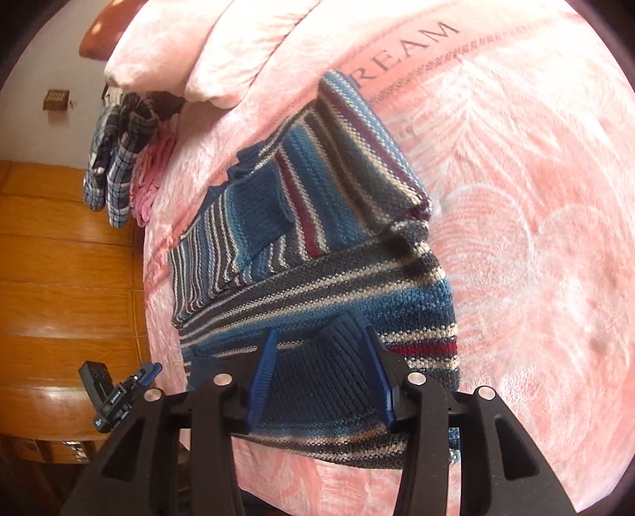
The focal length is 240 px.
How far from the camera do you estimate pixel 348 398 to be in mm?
184

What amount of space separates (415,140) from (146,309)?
1031mm

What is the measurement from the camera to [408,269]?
7.08 inches

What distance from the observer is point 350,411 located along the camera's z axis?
179 millimetres

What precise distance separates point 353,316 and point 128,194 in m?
1.054

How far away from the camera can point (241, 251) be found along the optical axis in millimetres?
301

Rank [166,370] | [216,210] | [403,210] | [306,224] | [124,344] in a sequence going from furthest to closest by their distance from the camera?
[124,344] → [166,370] → [216,210] → [306,224] → [403,210]

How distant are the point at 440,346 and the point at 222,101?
562 millimetres

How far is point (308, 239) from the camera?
234 millimetres

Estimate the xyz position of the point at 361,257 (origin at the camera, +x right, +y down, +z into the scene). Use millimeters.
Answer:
(38, -11, 211)

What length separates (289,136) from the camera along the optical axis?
26.1 cm

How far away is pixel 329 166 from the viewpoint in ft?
0.714

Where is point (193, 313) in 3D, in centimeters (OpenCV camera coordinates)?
(-23.4, 8.2, 41.4)

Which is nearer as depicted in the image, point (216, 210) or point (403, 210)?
point (403, 210)

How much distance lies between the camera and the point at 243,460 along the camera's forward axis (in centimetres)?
31.3

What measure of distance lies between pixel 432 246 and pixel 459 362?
0.305ft

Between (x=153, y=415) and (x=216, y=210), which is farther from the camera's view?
(x=216, y=210)

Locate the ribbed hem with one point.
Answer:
(318, 381)
